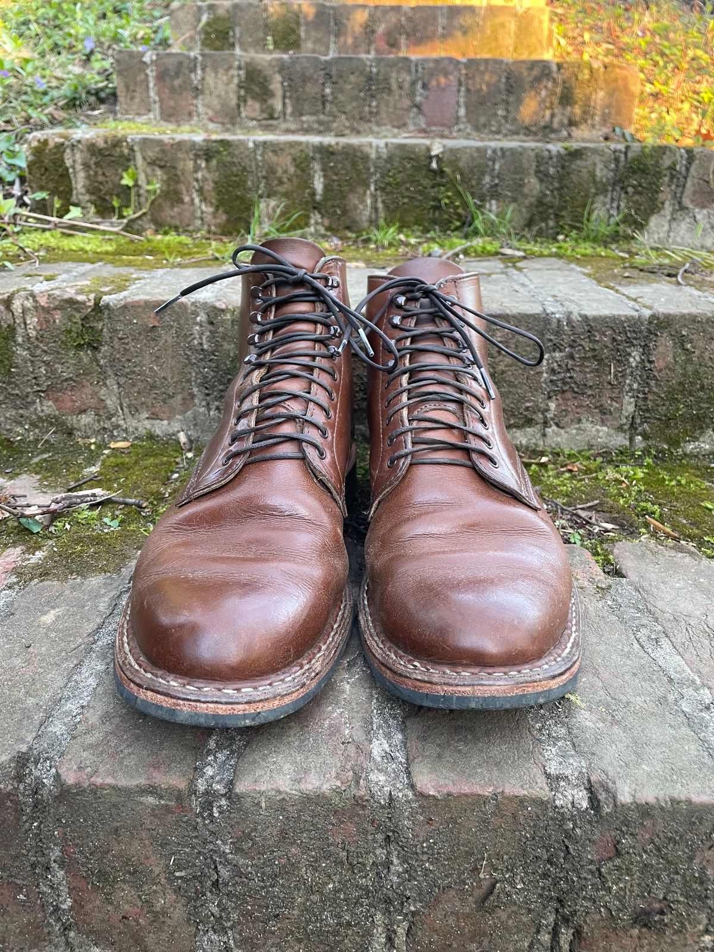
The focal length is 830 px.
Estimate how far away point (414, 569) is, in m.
0.43
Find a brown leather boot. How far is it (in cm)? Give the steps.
Location: (256, 517)
Endpoints: (207, 723), (317, 247)
Size in the image = sqrt((317 - 207)^2 + (723 - 247)^2) = 489 px
Real size: about 26.2 cm
Depth = focal length * real size / size in the image = 830 * 26.2 / 489 = 44.5 cm
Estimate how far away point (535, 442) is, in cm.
66.4
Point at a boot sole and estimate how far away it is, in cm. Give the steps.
Location: (223, 694)
Endpoints: (120, 694), (333, 669)
Size in the image = sqrt((333 - 120)^2 + (694 - 669)^2) = 214 px
Real size: about 10.0 cm
Depth = focal length * real size / size in the image = 830 * 10.0 / 214 = 38.8 cm
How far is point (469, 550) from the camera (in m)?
0.43
